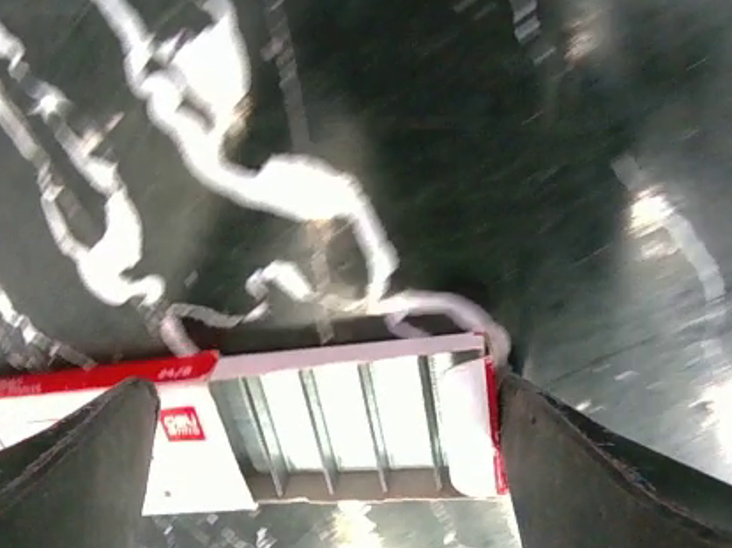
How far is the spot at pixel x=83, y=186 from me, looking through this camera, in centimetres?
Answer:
14.2
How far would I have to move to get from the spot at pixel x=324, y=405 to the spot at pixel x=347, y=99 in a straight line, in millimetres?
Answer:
67
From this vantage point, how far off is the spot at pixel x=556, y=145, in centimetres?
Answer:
12.6
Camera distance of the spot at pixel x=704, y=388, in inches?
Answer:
5.7
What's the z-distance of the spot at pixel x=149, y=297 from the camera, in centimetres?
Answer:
15.3
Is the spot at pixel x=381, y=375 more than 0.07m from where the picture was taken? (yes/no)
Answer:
yes
